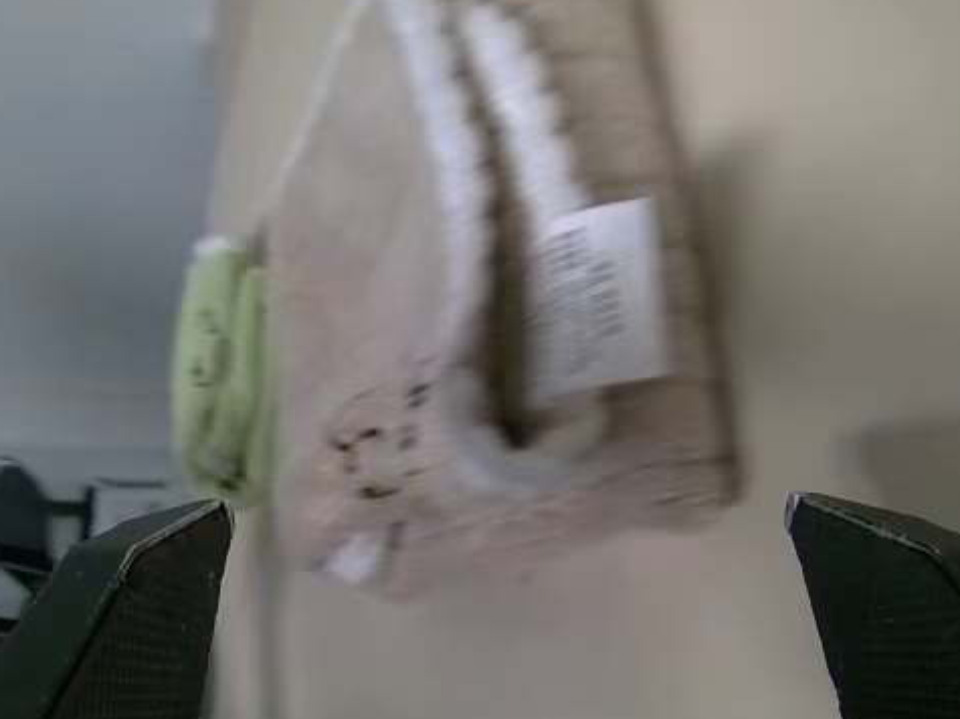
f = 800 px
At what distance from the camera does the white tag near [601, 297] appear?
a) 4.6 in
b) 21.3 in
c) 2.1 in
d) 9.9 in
a) 4.6 in
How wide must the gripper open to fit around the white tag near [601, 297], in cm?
2.1 cm
